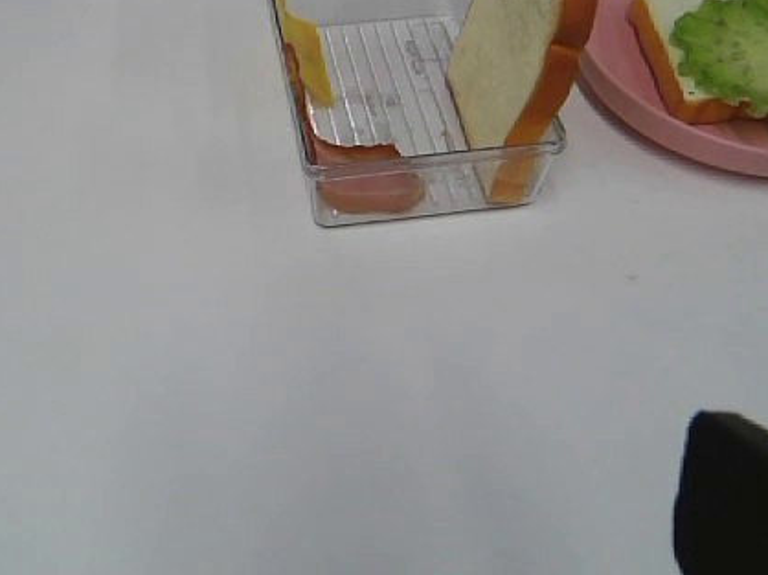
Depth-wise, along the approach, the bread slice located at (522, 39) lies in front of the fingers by 35.0cm.
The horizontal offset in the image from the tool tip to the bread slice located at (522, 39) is 10.8cm to the right.
